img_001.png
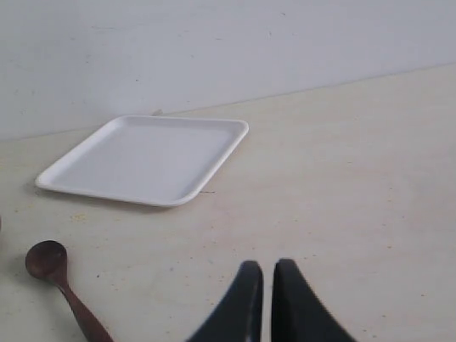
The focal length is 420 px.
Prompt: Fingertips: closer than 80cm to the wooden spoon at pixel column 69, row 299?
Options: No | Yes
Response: Yes

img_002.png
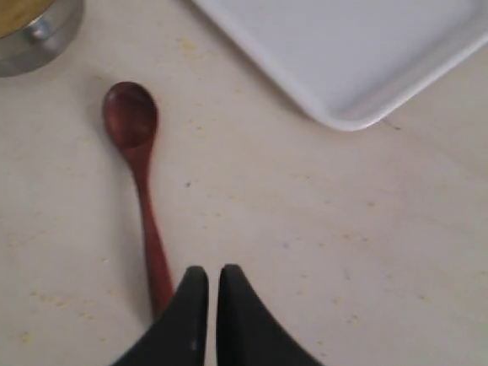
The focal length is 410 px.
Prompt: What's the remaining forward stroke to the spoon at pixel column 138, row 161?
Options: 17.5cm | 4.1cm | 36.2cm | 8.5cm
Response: 17.5cm

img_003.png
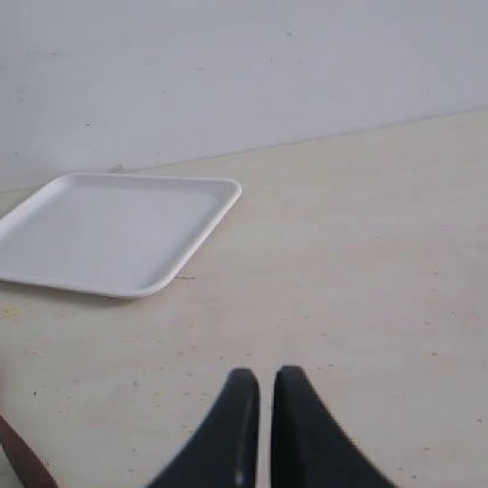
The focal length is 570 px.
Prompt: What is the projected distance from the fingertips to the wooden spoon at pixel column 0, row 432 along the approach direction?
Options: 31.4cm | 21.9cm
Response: 21.9cm

